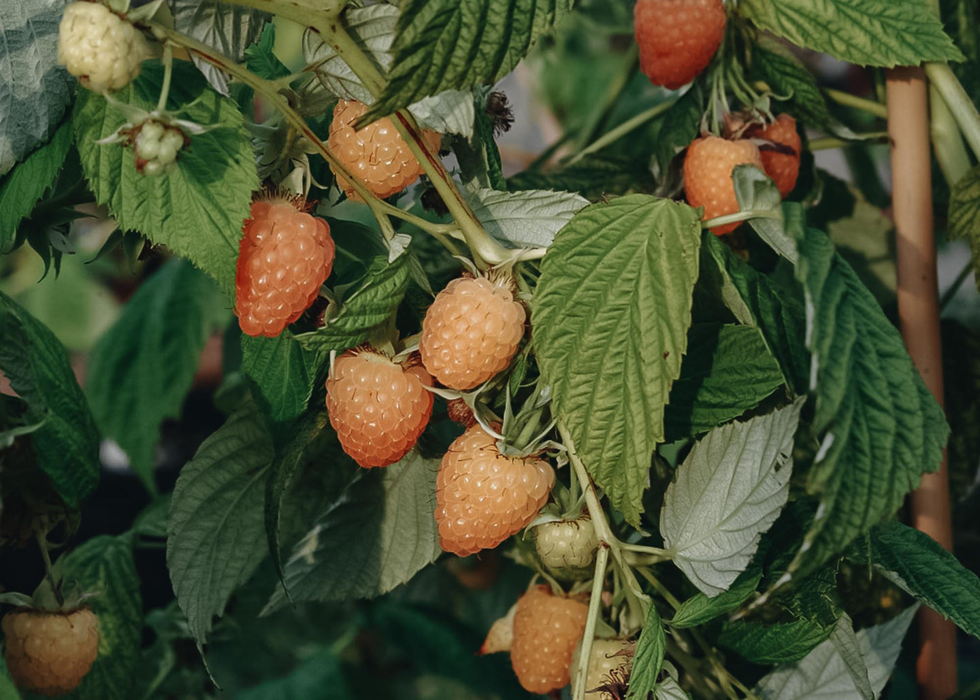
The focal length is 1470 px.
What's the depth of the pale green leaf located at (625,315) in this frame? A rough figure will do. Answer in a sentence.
It's about 0.25 m away.

